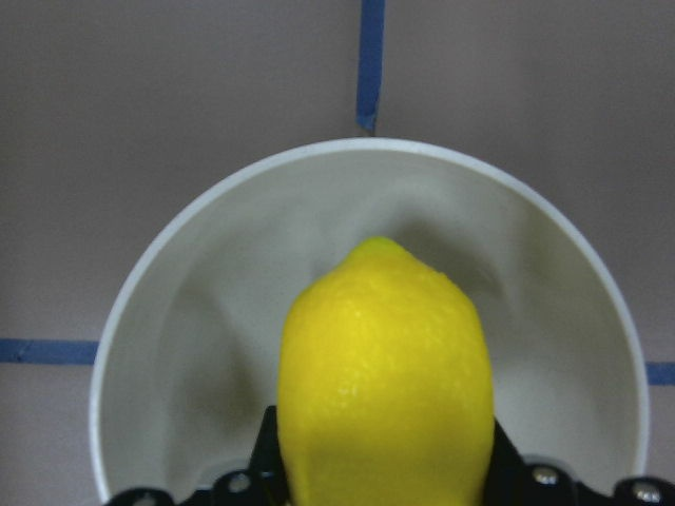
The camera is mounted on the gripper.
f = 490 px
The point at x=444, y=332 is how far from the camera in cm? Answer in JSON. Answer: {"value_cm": 14.3}
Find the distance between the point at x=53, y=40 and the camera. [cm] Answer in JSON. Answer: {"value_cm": 20.4}
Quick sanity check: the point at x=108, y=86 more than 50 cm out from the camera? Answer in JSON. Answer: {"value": false}
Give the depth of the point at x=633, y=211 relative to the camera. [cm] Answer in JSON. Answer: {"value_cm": 20.6}
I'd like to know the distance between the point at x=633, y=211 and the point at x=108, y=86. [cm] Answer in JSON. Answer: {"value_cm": 22.6}
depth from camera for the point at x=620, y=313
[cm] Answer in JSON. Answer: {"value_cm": 15.6}
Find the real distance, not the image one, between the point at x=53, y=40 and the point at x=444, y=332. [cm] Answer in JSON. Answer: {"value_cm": 19.8}
